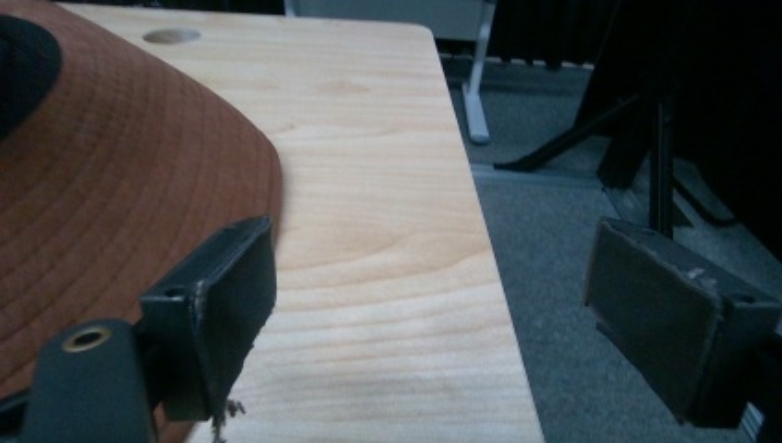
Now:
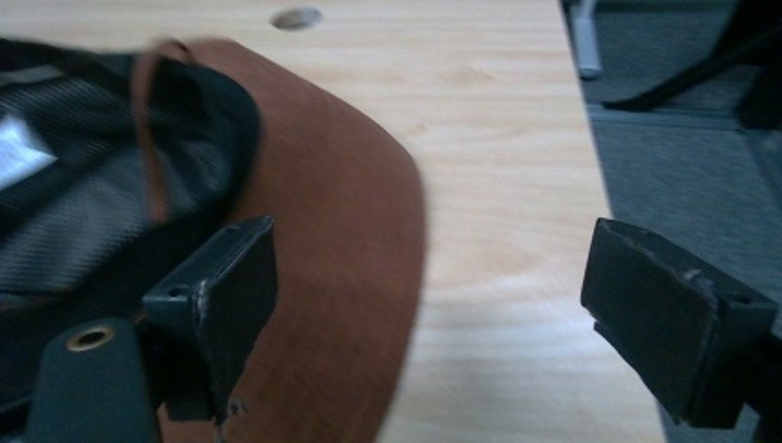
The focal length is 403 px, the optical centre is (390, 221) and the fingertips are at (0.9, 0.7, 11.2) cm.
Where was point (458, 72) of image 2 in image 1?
[335, 84]
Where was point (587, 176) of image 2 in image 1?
[459, 167]
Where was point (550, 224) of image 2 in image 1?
[419, 207]
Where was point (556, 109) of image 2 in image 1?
[429, 115]
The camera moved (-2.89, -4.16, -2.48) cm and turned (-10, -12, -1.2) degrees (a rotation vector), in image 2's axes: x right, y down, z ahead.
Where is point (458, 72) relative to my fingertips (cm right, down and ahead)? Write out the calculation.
Same point in image 1: (335, 84)
Lens distortion: small
Without the rotation = (335, 84) rotated by (10, 12, 1.2) degrees = (423, 0)
Parallax in y = 0 - 72 = -72 px
Pixels from centre = 0 - 221 = -221 px
Depth = (focal length * move down - pixels from centre * move ahead) / parallax = (403 * (-4.16) - (-221) * (-2.48)) / (-72) = (-1676.48 - 548.08) / (-72) = -2224.56 / (-72) = 30.9 cm
Right of the camera = (x - centre x) * depth / focal length = (458 - 390) * 30.9 / 403 = 5.2 cm
Down from the camera = (y - centre y) * depth / focal length = (72 - 221) * 30.9 / 403 = -11.4 cm
Offset = (right, down, depth) - fingertips = (5.2, -11.4, 30.9) - (0.9, 0.7, 11.2) = (4.3, -12.1, 19.7) cm
Would closing now pinch that exact spot? no
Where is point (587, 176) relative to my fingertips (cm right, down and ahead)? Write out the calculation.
Same point in image 1: (459, 167)
Lens distortion: small
Without the rotation = (459, 167) rotated by (10, 12, 1.2) degrees = (558, 89)
Parallax in y = 89 - 176 = -87 px
Pixels from centre = 89 - 221 = -132 px
Depth = (focal length * move down - pixels from centre * move ahead) / parallax = (403 * (-4.16) - (-132) * (-2.48)) / (-87) = (-1676.48 - 327.36) / (-87) = -2003.84 / (-87) = 23.0 cm
Right of the camera = (x - centre x) * depth / focal length = (587 - 390) * 23.0 / 403 = 11.2 cm
Down from the camera = (y - centre y) * depth / focal length = (176 - 221) * 23.0 / 403 = -2.6 cm
Offset = (right, down, depth) - fingertips = (11.2, -2.6, 23.0) - (0.9, 0.7, 11.2) = (10.3, -3.3, 11.8) cm
Would closing now pinch that exact spot? no
